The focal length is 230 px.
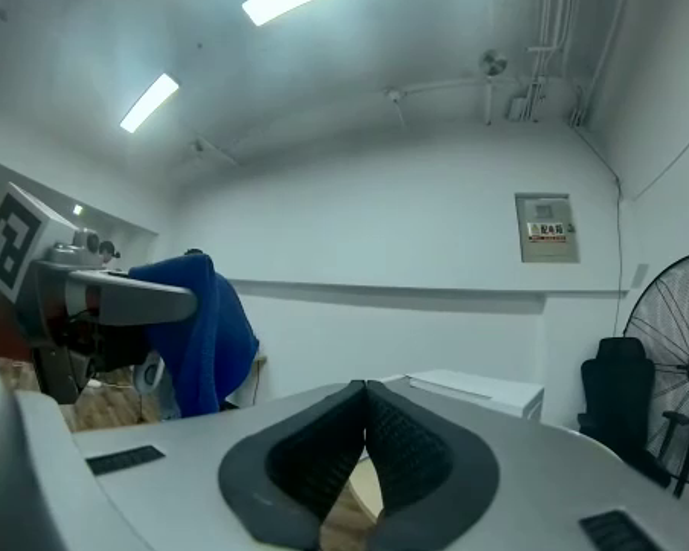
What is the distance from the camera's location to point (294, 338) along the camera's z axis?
6.954 feet

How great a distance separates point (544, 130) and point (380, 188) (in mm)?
1592

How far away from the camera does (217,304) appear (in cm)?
18.1

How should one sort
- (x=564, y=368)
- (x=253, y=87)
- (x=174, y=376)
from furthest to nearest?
(x=253, y=87)
(x=564, y=368)
(x=174, y=376)

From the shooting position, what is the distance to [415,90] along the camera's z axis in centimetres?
141.8

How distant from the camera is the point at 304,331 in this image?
82.11 inches

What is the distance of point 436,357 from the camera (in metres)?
1.573

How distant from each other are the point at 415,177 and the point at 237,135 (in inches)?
81.63

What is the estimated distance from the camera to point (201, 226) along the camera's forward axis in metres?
2.927

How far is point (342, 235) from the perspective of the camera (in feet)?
6.385

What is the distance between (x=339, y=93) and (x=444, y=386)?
7.387ft

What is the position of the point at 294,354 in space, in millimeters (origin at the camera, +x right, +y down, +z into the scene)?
(-467, 740, 2090)

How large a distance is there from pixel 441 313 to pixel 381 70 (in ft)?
6.478

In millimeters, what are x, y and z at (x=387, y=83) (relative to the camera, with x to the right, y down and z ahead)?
(333, -1592, 1533)

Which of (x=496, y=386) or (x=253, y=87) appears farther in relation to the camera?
(x=253, y=87)

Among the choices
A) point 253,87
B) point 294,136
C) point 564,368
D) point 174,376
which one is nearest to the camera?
point 174,376

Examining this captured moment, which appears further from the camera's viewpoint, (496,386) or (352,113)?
(352,113)

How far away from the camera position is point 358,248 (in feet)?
6.092

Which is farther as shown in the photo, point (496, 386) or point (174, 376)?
point (496, 386)

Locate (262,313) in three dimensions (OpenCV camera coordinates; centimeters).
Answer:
(-84.8, 39.7, 233.3)

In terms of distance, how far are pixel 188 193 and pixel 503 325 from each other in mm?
4572

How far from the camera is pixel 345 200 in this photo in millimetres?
2006

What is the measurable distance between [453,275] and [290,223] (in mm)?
1574
